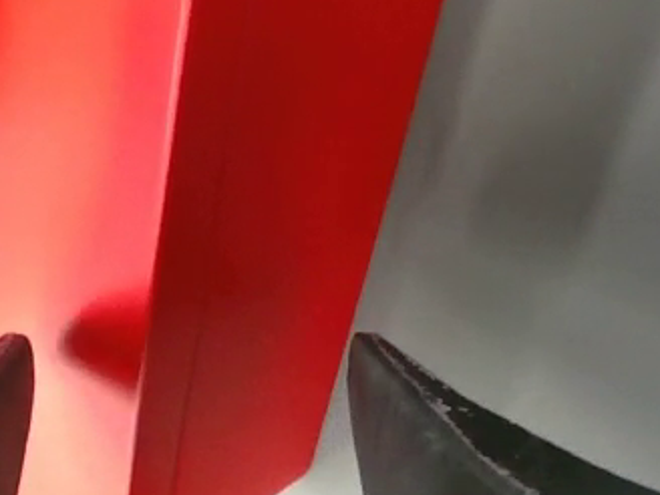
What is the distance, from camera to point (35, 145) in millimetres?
127

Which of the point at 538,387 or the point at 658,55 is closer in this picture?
the point at 658,55

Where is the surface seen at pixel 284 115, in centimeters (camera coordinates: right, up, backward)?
(-0.7, 2.1, -12.5)

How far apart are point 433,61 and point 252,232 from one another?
0.051m

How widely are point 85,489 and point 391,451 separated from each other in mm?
66

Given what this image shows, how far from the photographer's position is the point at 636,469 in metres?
0.152

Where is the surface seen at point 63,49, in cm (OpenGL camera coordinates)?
(-4.0, 3.0, -11.5)

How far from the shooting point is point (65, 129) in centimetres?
12.0

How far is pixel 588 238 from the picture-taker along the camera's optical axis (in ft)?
0.478

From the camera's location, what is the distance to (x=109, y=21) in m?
0.107

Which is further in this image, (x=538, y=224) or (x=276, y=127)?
(x=538, y=224)

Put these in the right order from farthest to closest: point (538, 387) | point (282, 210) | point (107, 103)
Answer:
point (538, 387)
point (282, 210)
point (107, 103)

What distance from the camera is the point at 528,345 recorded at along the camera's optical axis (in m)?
0.159

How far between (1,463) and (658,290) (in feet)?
0.365

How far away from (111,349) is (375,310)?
2.70 inches

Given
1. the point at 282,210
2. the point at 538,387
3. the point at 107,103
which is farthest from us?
the point at 538,387

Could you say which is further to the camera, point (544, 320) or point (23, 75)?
point (544, 320)

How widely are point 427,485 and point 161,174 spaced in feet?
0.178

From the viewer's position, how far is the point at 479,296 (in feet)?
0.533

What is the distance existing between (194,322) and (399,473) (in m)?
0.041

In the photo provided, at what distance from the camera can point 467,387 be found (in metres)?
0.170

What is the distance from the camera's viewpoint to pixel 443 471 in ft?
0.316

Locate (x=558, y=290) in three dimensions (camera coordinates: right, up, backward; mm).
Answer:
(41, -8, -152)
